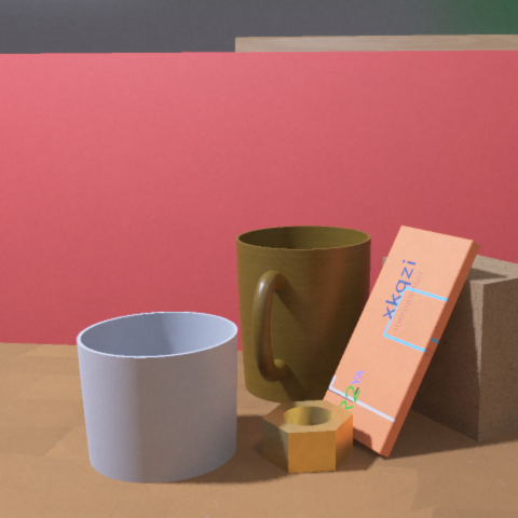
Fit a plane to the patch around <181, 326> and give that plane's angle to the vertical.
approx. 1 degree
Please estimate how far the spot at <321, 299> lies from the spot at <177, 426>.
approx. 117 mm
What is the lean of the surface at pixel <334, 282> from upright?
approx. 1 degree
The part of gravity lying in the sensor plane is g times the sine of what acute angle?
approx. 78 degrees
